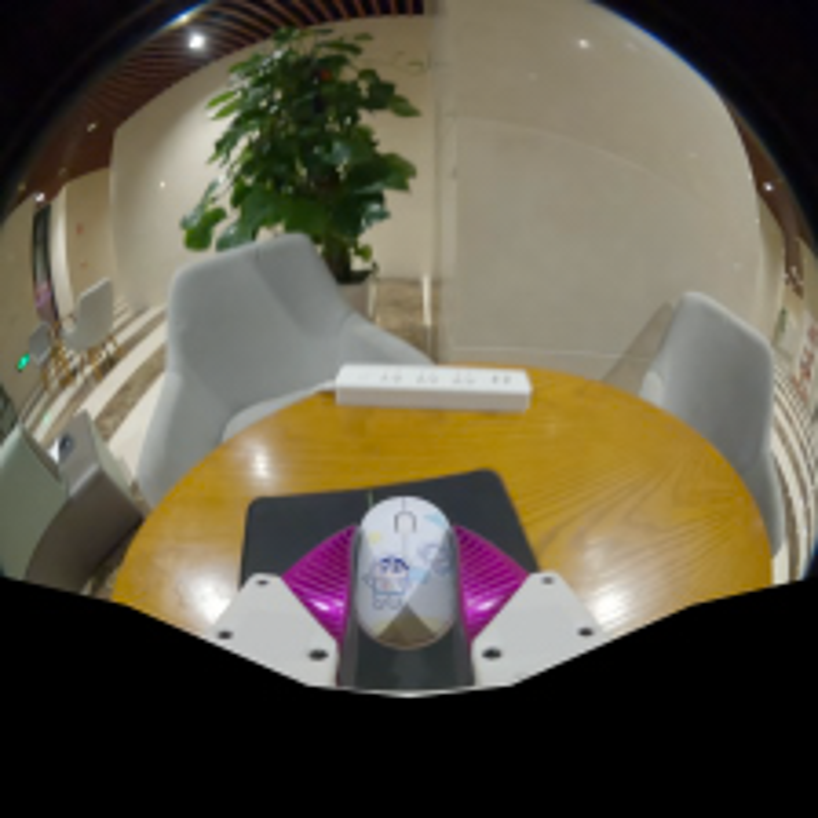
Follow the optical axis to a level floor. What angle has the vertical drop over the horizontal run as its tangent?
39 degrees
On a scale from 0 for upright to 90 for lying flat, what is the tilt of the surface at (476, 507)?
89 degrees
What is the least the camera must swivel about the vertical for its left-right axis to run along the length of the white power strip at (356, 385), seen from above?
2 degrees
